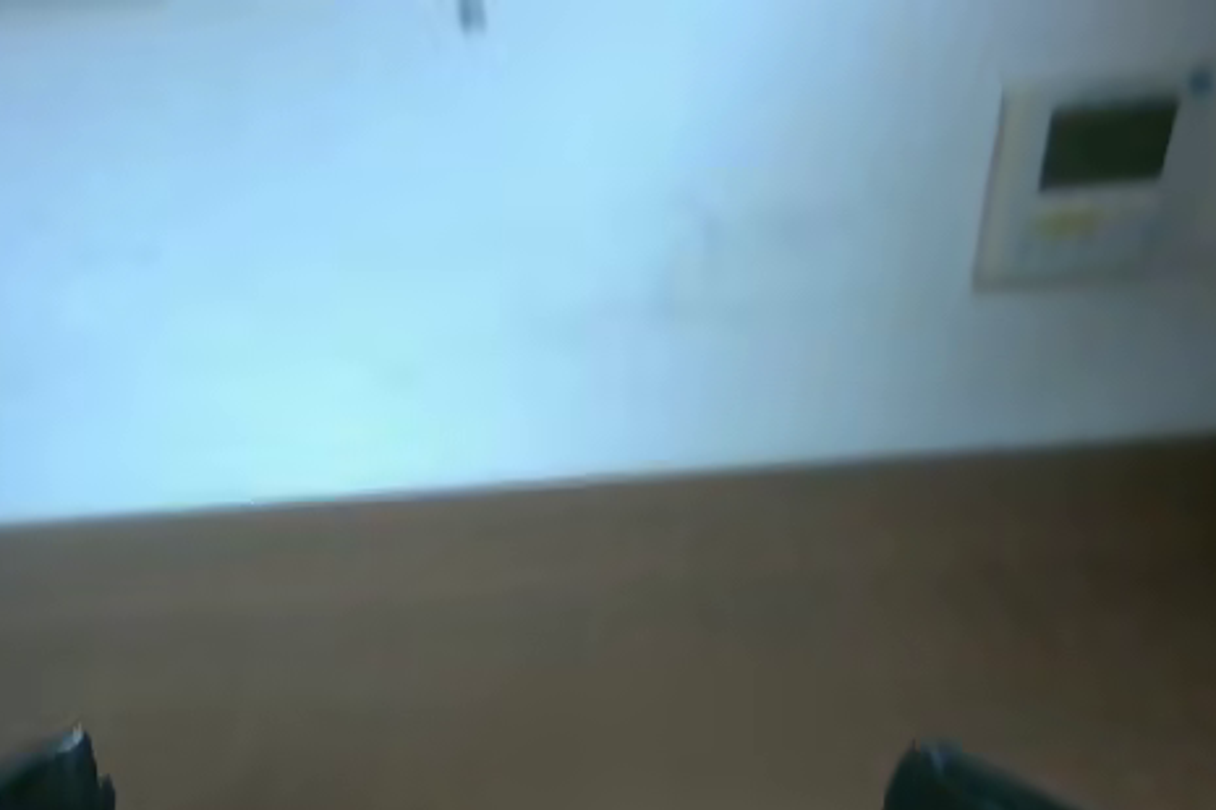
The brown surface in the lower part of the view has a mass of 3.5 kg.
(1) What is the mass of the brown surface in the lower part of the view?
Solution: 3.5 kg
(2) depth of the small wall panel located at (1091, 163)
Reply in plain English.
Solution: Close to 567 mm.
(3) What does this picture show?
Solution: A blurry view of a pale bluish-white surface above a brown one, with a dark-screened panel at the upper right and dark gripper tips at the bottom corners.
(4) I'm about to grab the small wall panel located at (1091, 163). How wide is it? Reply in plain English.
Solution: Somewhere near 138 mm.
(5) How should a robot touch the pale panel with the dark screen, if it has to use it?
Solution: Press it gently with a single closed fingertip, without scraping the screen or trying to pull the panel off.
